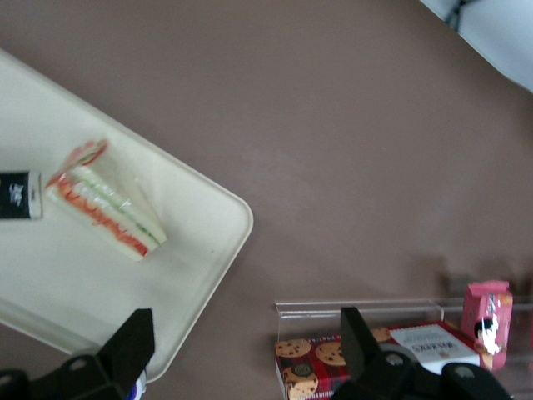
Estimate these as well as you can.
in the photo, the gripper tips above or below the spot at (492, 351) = Above.
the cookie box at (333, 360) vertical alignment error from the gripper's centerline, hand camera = 15.2 cm down.
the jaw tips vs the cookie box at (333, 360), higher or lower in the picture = Higher.
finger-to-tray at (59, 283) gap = 34.4 cm.
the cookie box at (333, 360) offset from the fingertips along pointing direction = 18.7 cm.
